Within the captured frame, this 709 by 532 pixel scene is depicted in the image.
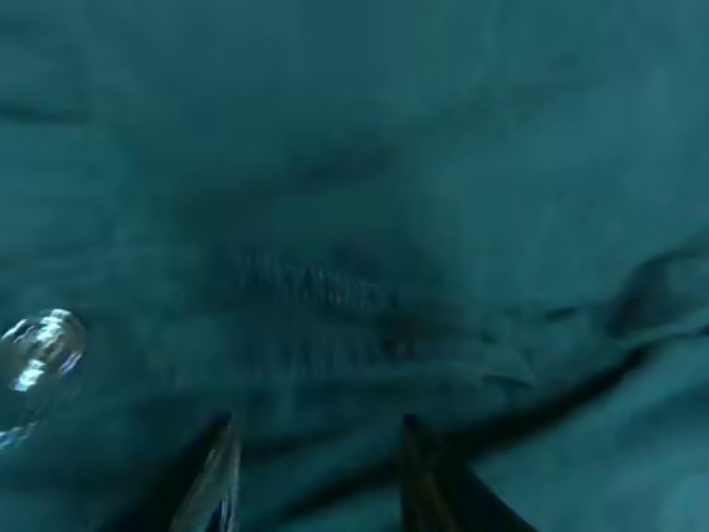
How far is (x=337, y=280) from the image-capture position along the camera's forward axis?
0.479ft

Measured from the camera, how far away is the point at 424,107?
0.502 feet

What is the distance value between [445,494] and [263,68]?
10.5 centimetres

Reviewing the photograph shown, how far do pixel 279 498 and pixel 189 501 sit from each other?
9.5 cm

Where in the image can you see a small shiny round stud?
[37,350]

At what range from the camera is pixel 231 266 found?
12.6 cm

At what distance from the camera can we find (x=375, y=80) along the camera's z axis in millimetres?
141

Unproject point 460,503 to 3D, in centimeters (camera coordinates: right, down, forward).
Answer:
(1.3, 3.0, 6.2)

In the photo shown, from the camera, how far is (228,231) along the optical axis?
0.409ft

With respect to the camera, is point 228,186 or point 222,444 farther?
point 228,186

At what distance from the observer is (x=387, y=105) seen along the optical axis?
0.477ft

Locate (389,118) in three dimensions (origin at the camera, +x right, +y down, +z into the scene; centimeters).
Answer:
(1.0, -4.5, 14.7)

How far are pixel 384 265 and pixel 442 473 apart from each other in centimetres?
9.0

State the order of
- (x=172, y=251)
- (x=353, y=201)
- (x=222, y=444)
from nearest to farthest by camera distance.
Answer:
(x=222, y=444), (x=172, y=251), (x=353, y=201)

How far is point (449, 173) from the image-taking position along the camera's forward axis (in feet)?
0.536

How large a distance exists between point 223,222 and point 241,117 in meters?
0.027

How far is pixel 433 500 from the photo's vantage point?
0.219ft

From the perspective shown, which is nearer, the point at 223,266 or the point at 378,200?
the point at 223,266
